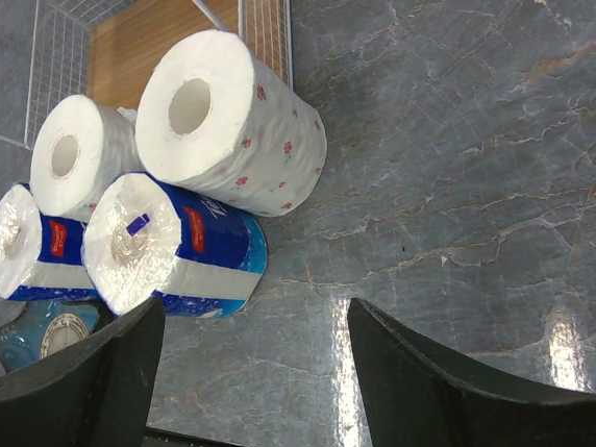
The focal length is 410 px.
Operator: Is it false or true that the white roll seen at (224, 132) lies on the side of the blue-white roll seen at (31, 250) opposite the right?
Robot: false
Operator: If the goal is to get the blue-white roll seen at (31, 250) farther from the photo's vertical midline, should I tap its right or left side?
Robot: right
